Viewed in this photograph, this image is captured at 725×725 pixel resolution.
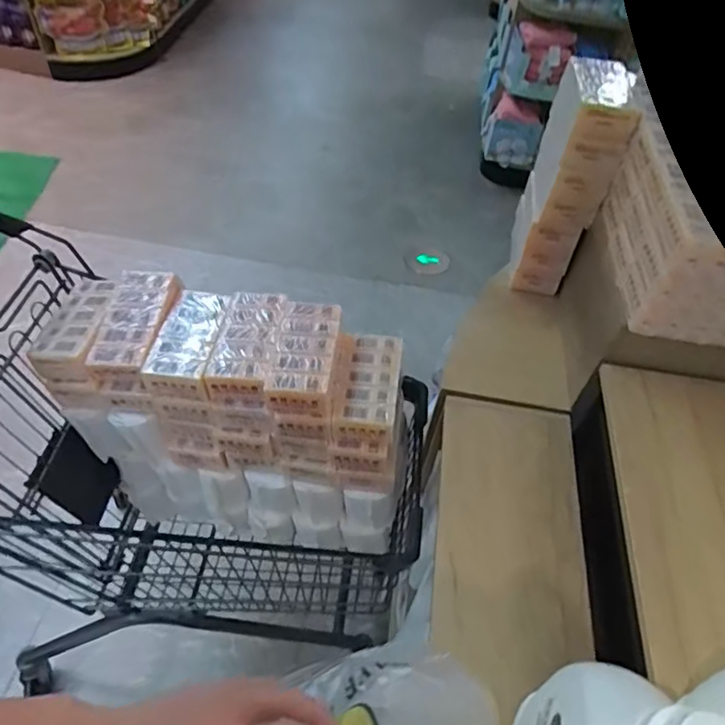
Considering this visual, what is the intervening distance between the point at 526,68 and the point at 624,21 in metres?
0.41

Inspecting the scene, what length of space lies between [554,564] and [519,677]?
15.1cm

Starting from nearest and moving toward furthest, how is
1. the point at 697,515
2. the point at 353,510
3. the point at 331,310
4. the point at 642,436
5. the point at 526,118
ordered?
the point at 697,515, the point at 642,436, the point at 331,310, the point at 353,510, the point at 526,118

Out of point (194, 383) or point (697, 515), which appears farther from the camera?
point (194, 383)

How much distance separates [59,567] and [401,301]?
1.56 meters

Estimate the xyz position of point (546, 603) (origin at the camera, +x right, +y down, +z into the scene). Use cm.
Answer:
(23.2, 30.5, 71.8)

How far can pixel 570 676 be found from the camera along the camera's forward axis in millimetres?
530

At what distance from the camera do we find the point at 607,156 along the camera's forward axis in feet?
2.95

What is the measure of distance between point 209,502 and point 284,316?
348 millimetres

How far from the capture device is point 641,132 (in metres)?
0.85

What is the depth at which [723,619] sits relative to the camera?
588 millimetres

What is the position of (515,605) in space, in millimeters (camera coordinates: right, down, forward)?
(194, 308, 719)

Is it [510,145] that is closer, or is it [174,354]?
[174,354]

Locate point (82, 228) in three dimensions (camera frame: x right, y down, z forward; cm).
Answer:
(-107.7, -51.5, 218.2)

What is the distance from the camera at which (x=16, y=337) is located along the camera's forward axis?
0.81 m

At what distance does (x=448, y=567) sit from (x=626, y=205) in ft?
1.93

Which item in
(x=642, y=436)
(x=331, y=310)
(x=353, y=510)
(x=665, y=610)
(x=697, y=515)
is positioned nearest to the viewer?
(x=665, y=610)

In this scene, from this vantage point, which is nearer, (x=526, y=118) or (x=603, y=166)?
(x=603, y=166)

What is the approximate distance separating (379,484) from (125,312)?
1.498 ft

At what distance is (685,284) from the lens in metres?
0.70

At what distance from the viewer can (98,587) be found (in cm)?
91.3

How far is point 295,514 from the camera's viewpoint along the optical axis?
3.136 ft

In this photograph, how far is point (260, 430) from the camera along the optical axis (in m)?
0.82
